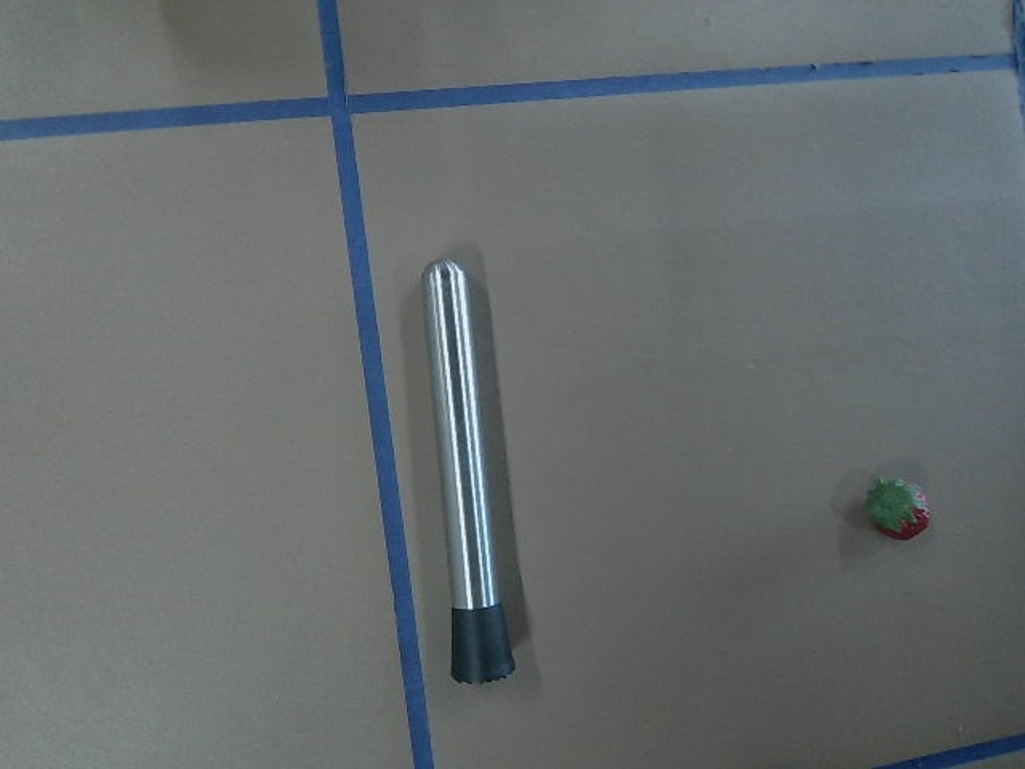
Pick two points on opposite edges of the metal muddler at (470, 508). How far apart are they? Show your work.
True size ~ 20.8 cm
Opposite edges: (452, 262), (483, 681)
Size in pixels = sqrt((483 - 452)**2 + (681 - 262)**2) = 420 px
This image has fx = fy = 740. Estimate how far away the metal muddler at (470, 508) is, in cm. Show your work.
Distance = focal length * true size / size in pixels = 740 * 20.8 / 420 = 36.6 cm
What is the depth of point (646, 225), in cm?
40.5
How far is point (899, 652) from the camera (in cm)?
42.0
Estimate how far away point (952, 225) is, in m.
0.432
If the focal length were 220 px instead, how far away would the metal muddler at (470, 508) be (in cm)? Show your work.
Distance = focal length * true size / size in pixels = 220 * 20.8 / 420 = 10.9 cm
